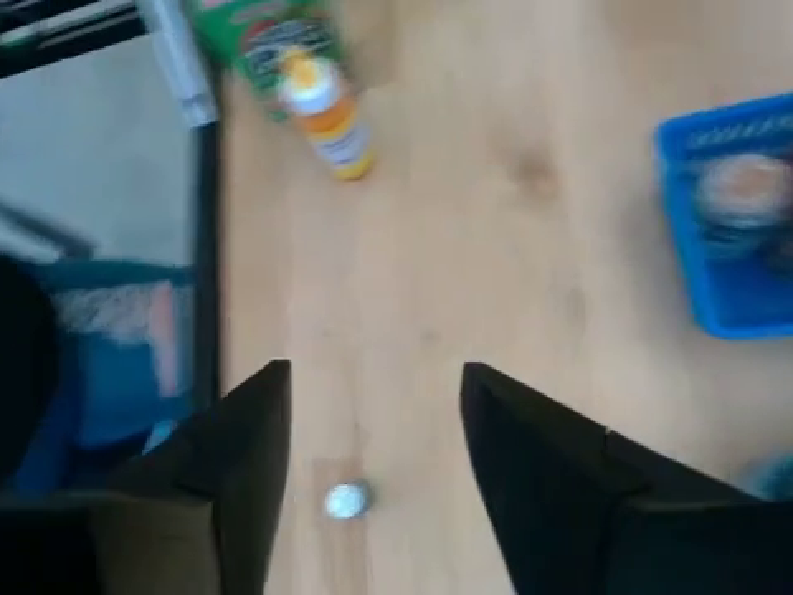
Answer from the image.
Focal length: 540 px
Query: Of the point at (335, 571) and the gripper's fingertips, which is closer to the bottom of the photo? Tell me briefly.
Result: The point at (335, 571) is closer to the bottom edge than the gripper's fingertips.
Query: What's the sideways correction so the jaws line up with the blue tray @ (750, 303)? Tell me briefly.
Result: Probably 21.7 cm right.
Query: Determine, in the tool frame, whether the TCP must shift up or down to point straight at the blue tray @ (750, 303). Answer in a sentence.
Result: It's down.
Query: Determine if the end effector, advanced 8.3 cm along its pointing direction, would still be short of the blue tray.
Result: Yes.
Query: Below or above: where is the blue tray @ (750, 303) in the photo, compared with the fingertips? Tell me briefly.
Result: The blue tray @ (750, 303) appears above the fingertips in the photo.
